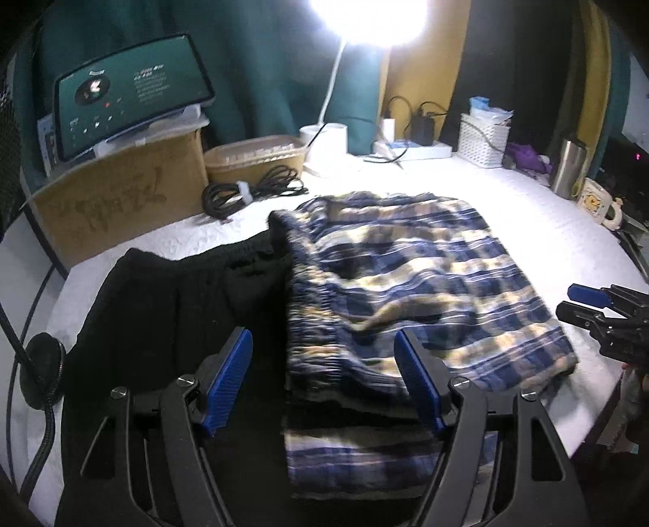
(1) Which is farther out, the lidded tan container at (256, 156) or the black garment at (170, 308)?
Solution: lidded tan container
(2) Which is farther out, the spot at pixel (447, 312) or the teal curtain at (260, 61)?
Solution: teal curtain at (260, 61)
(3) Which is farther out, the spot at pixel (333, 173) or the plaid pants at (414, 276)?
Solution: spot at pixel (333, 173)
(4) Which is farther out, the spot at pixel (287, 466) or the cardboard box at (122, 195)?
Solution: cardboard box at (122, 195)
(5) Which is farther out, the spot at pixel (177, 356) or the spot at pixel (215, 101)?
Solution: spot at pixel (215, 101)
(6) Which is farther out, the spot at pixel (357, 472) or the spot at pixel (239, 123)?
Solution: spot at pixel (239, 123)
